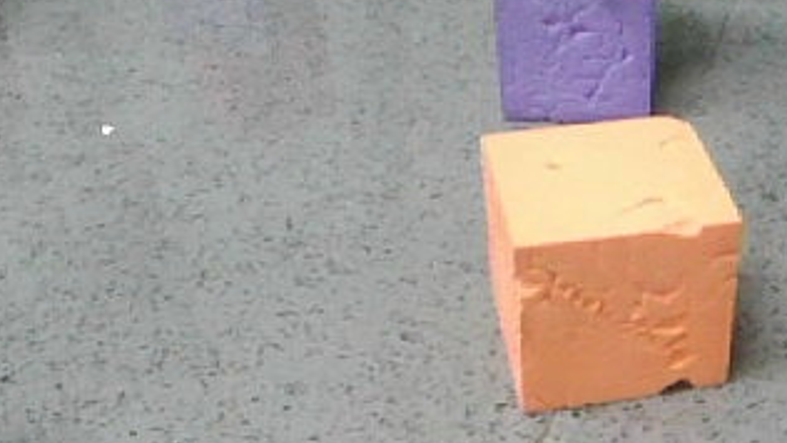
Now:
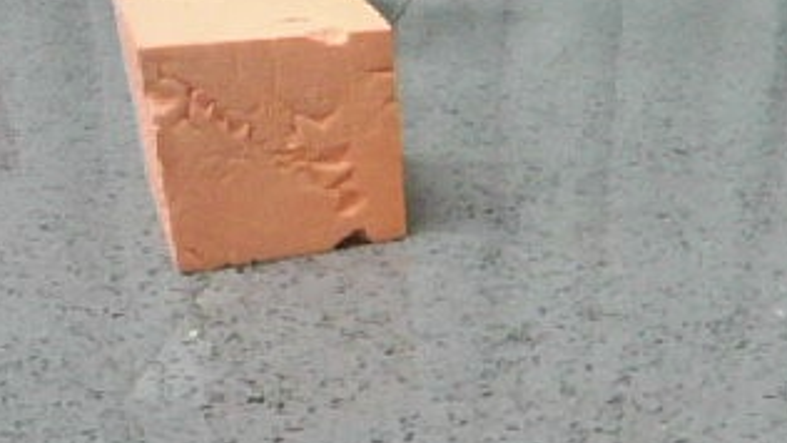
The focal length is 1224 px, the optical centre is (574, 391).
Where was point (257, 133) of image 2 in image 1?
[607, 308]
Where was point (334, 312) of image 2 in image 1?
out of view
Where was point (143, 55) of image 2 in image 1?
[517, 252]
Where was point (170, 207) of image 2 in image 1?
[522, 365]
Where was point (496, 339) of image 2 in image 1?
out of view
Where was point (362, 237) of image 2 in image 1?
[685, 384]
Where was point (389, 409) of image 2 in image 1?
out of view
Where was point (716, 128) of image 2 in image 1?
out of view
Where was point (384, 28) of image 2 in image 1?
[734, 220]
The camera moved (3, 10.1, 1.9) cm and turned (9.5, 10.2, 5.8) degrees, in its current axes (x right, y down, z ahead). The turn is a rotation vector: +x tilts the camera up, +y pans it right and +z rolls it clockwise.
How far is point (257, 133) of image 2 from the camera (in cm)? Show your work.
Match in image 1: (607, 308)
Lens distortion: small
Corrected for the turn = (607, 308) rotated by (-9.5, -10.2, -5.8) degrees = (389, 520)
Disparity in y = 520 − 133 = 387 px
Pixels from centre = 520 − 391 = 129 px
Depth = (focal length × move down − pixels from centre × move ahead) ÷ disparity = (1224 × 10.1 − 129 × 1.9) ÷ 387 = (12362.4 − 245.1) ÷ 387 = 12117.3 ÷ 387 = 31.3 cm
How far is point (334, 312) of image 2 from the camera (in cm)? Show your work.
Match in image 1: out of view, so can't triangulate
Depth ≈ 30.9 cm
